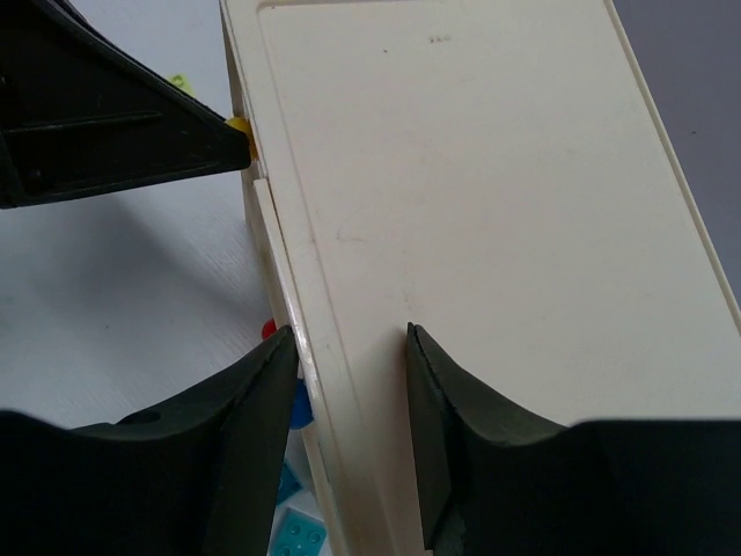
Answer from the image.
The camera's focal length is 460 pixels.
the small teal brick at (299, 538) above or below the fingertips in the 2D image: below
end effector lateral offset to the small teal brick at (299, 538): left by 4.5 centimeters
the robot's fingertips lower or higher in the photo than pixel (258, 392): higher
